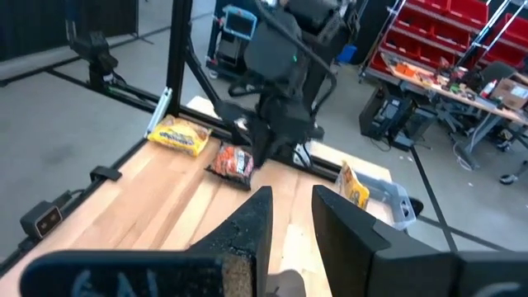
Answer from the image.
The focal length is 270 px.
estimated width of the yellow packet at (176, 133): 5 inches
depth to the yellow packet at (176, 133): 28 inches
